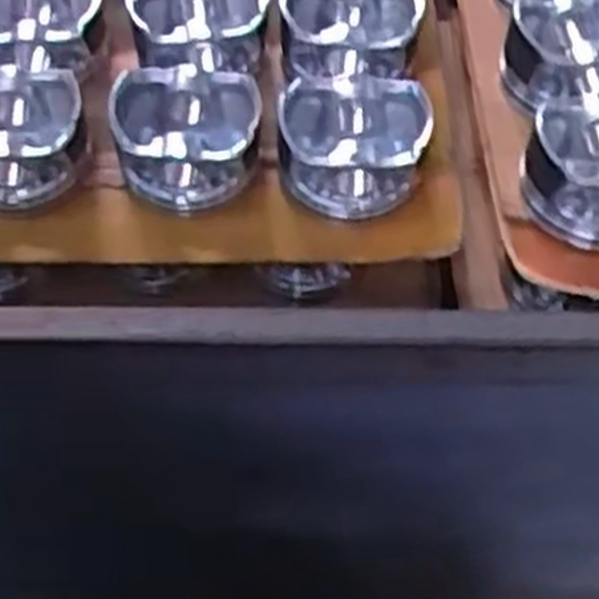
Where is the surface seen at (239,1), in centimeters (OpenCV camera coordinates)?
(-3.6, -18.0, 62.6)

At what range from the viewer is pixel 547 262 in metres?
0.567

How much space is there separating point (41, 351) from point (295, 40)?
0.759 feet

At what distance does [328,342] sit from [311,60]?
0.183 metres

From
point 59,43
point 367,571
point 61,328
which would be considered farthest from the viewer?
point 367,571

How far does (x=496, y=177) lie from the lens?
1.928ft

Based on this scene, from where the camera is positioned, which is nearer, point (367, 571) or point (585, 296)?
point (585, 296)

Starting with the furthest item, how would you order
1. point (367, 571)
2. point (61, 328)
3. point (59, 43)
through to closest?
point (367, 571), point (59, 43), point (61, 328)

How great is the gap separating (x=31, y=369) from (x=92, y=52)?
19.5cm

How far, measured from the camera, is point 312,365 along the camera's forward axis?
542 mm

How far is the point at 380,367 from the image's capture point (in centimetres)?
54.1

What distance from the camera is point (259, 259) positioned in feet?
1.860

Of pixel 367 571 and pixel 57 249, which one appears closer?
pixel 57 249

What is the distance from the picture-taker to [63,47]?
59.7 centimetres

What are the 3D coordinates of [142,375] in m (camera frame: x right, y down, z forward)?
(-0.084, 0.040, 0.557)

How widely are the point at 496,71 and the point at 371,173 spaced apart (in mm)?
147

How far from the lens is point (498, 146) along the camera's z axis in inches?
23.61

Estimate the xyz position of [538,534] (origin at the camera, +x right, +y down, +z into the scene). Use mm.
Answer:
(173, 171, 787)

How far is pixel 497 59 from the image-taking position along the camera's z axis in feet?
2.122

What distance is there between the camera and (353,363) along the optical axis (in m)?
0.540

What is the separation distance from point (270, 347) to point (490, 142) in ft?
0.599

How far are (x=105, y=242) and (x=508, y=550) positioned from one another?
1.382ft

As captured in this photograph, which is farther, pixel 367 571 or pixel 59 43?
pixel 367 571
